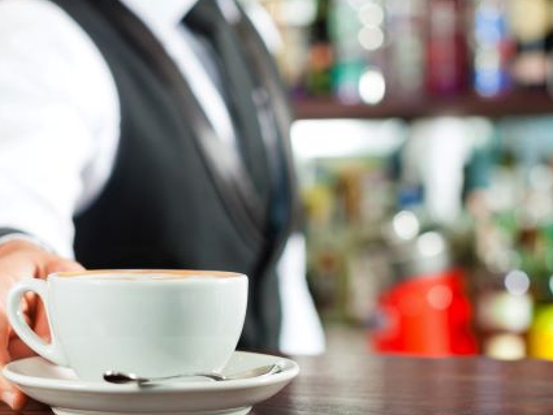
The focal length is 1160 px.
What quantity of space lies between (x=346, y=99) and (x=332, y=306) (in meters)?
0.47

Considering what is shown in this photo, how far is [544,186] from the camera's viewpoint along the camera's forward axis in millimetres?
2561

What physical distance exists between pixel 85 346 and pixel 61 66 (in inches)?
22.0

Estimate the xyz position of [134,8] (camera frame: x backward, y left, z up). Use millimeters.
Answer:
(-1240, 153, 215)

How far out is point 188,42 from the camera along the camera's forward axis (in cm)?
130

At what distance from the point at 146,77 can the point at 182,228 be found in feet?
0.51

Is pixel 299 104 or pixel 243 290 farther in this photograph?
pixel 299 104

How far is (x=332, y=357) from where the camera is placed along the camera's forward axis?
893mm

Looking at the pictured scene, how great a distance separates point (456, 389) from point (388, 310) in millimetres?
1658

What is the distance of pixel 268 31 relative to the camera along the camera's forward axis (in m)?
1.91

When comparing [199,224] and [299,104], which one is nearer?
[199,224]

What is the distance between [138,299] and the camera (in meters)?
0.55

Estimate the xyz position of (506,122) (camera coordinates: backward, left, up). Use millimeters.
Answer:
(-2633, -520, 191)

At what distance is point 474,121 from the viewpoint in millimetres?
2630

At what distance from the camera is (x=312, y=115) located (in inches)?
96.2

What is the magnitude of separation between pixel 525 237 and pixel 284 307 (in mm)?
1241

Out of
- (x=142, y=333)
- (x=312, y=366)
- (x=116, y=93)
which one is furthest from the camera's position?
(x=116, y=93)

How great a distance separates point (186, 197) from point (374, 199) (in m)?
1.48

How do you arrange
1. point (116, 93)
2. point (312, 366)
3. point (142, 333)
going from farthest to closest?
point (116, 93) > point (312, 366) > point (142, 333)

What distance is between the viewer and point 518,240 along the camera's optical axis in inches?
98.3

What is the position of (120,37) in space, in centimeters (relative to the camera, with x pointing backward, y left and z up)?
(-116, 16, 17)

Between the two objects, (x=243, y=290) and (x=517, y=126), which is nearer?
(x=243, y=290)

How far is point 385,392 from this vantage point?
703 mm
